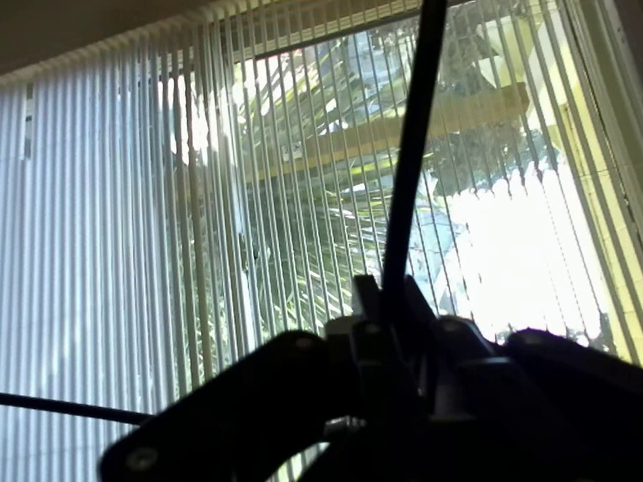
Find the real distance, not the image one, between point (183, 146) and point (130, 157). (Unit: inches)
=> 4.1 inches
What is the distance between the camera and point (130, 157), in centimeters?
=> 88.8 centimeters
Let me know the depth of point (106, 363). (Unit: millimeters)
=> 779 millimeters
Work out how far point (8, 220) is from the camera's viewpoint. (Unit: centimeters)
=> 90.3 centimeters
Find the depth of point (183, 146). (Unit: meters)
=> 0.870 meters
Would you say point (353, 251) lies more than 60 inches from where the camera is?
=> no
